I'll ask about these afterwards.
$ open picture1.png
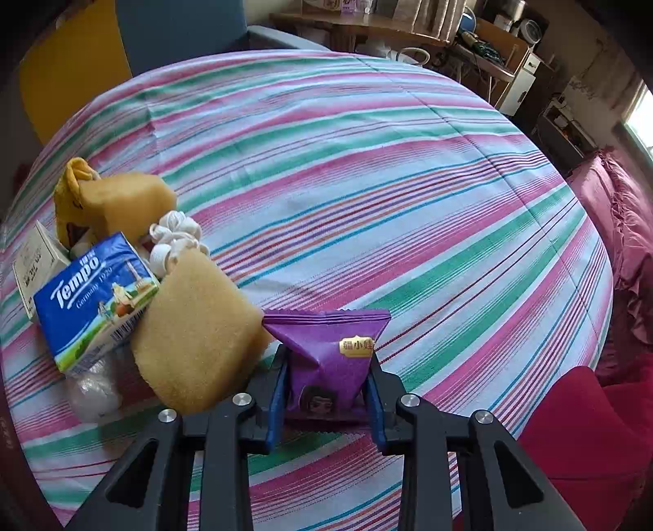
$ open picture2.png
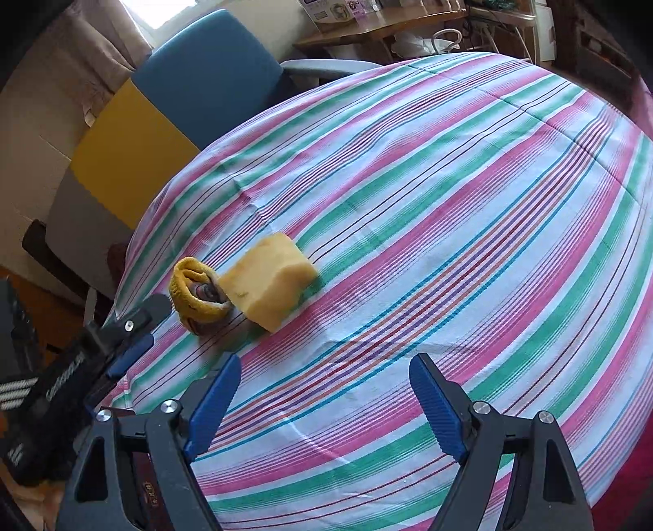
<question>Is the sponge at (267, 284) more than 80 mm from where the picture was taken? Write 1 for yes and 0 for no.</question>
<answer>1</answer>
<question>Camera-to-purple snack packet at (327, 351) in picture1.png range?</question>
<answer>92 mm</answer>
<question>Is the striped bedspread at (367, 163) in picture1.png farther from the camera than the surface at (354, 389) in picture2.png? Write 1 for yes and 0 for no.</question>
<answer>1</answer>
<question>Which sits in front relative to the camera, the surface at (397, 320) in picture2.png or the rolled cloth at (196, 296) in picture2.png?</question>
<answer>The surface at (397, 320) in picture2.png</answer>
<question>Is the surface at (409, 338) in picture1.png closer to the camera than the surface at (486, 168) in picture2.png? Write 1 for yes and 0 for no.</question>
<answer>1</answer>
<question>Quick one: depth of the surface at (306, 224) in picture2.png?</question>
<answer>228 mm</answer>
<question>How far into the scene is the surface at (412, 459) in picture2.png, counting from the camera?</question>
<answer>120 mm</answer>
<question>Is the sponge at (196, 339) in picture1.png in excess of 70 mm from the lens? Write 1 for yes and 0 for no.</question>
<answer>1</answer>
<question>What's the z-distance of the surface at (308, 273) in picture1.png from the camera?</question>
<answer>151 mm</answer>
